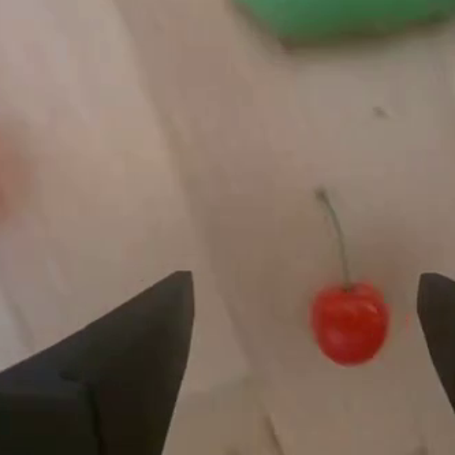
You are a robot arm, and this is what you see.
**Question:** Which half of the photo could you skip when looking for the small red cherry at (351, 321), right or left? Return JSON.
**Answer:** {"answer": "left"}

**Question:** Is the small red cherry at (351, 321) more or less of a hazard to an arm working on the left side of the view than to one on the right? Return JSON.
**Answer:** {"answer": "less"}

